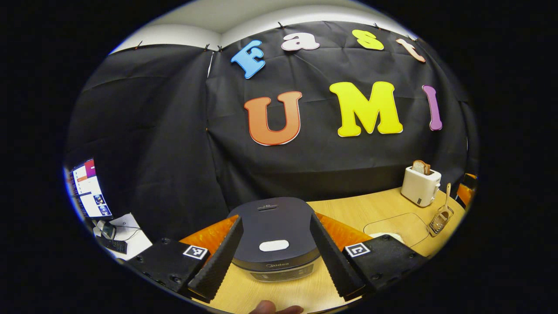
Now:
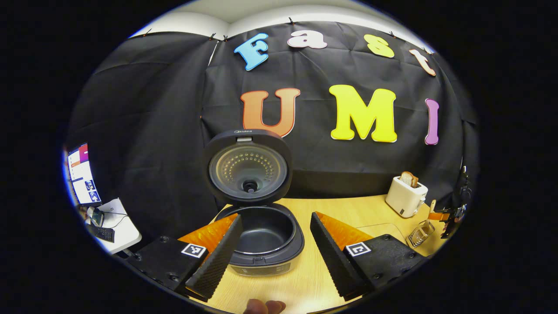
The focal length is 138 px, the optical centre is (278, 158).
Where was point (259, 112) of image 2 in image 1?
[264, 119]
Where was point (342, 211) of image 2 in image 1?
[358, 208]
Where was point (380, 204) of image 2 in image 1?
[396, 196]
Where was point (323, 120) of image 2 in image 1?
[328, 119]
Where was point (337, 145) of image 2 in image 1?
[346, 143]
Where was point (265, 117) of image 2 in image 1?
[270, 122]
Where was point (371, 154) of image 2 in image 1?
[380, 147]
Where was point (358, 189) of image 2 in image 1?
[373, 184]
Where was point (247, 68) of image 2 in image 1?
[247, 76]
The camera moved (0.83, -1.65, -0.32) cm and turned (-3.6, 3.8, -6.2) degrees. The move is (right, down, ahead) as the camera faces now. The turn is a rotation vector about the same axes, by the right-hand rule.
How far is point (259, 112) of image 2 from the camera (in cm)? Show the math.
Same point in image 1: (264, 119)
Lens distortion: too large to triangulate
Depth by eye ≈ 67.0 cm
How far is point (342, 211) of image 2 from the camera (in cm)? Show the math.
Same point in image 1: (358, 208)
Lens distortion: too large to triangulate
Depth by eye ≈ 53.3 cm
